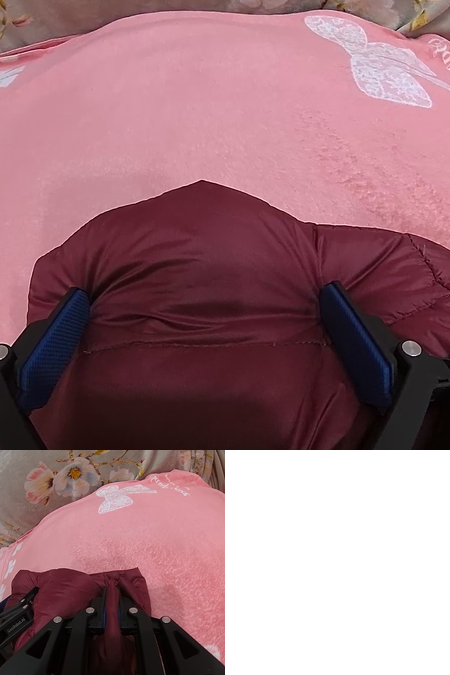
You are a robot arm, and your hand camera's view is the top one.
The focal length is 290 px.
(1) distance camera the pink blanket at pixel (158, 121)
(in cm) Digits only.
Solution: 23.7
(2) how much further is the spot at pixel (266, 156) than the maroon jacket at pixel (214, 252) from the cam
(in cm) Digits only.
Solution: 10.3
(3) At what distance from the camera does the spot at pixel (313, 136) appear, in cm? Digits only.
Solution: 21.8
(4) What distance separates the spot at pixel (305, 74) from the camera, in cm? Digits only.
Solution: 27.4
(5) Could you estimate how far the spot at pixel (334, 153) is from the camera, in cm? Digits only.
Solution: 20.6
